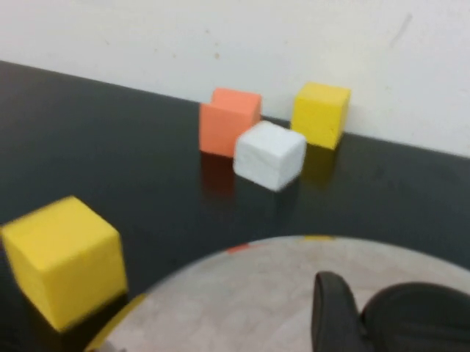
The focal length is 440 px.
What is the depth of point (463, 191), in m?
0.307
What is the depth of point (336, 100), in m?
0.329
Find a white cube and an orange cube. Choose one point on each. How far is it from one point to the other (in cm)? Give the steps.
White cube: at (269, 155), depth ≈ 28.1 cm
Orange cube: at (228, 121), depth ≈ 30.8 cm
Gap in the image plane ≈ 3.6 cm
Depth gap = 30.8 − 28.1 = 2.7 cm
Total distance = √(gap in the image plane² + depth gap²) = √(3.6² + 2.7²) = 4.5 cm
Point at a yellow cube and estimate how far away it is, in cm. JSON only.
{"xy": [63, 256], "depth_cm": 17.5}
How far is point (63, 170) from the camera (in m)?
0.295
